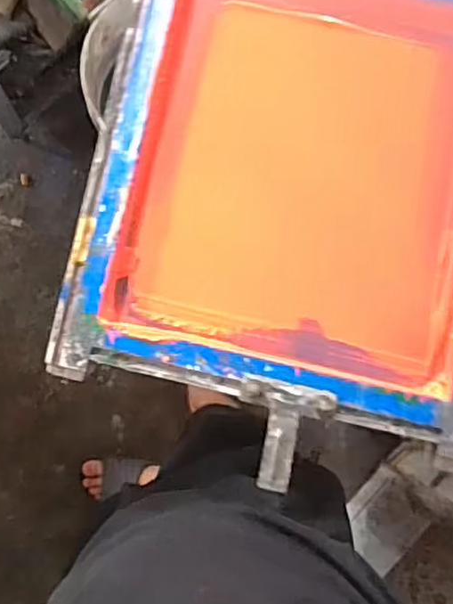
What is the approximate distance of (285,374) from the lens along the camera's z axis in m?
0.57

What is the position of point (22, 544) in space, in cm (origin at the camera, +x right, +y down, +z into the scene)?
(-44.2, 52.3, 133.3)

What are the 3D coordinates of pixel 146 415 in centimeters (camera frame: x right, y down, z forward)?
(-17.9, 24.8, 137.3)

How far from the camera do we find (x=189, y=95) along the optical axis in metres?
0.61

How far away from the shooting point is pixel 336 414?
56.6 cm

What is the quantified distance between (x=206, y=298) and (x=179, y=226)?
0.07 metres

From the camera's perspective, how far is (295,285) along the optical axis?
2.008 ft

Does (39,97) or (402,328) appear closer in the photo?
(402,328)

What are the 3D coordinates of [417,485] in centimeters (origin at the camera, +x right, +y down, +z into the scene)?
(36.5, 35.2, 126.5)

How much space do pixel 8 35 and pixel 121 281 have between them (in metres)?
0.83

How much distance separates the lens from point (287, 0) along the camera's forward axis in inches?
24.95

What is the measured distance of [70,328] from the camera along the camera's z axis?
570 millimetres

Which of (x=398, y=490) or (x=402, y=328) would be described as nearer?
(x=402, y=328)

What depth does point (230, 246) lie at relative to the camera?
2.012 ft

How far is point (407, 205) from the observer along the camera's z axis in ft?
2.01

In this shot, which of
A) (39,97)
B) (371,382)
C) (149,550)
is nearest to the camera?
(149,550)

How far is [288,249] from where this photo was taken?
2.025 ft

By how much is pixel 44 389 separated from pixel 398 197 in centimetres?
97.5

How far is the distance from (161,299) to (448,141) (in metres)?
0.31

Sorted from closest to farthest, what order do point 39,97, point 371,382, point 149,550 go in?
point 149,550 → point 371,382 → point 39,97

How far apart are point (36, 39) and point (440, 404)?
1041 mm

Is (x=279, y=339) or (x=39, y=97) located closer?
(x=279, y=339)

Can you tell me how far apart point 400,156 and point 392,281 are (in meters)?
0.12
